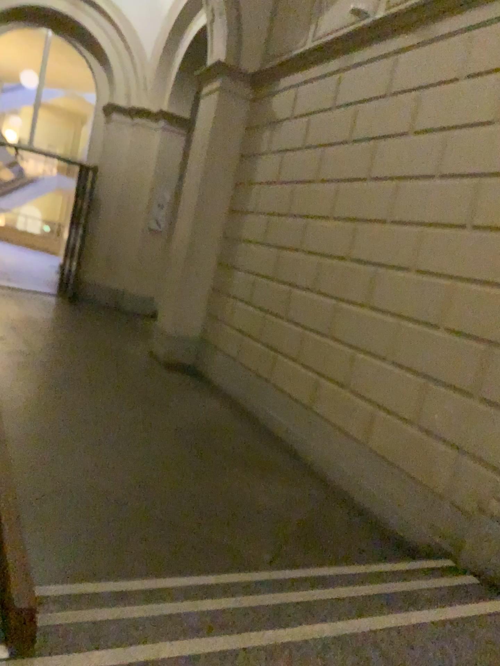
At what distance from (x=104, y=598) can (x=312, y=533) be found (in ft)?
4.67

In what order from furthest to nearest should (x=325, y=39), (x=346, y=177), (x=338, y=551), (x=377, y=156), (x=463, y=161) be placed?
(x=325, y=39)
(x=346, y=177)
(x=377, y=156)
(x=463, y=161)
(x=338, y=551)

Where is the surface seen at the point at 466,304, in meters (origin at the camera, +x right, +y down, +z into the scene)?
(1.12, -0.11, 2.90)

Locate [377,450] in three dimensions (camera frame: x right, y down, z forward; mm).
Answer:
(770, 746, 3357)

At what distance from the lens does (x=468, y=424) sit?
278cm

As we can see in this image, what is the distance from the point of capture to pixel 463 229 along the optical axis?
9.81 feet

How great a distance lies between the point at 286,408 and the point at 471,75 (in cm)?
253

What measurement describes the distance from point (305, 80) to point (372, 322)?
239 centimetres

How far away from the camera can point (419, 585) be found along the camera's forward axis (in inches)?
83.2

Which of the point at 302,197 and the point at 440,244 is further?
the point at 302,197

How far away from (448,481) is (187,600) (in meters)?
1.60

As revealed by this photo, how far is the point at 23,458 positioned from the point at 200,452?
1154 mm

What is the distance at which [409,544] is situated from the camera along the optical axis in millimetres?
2930

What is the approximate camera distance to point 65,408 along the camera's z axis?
4.00 metres

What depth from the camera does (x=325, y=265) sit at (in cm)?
409

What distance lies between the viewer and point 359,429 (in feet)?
11.6

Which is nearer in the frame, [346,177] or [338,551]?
[338,551]

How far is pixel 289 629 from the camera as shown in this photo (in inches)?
60.4

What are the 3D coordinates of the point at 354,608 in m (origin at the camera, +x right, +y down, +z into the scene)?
(0.36, 0.98, 1.94)

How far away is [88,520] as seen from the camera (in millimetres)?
2576

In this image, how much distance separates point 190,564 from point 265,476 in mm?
1300

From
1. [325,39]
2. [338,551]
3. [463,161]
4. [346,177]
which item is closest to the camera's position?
[338,551]

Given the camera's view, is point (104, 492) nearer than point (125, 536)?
No
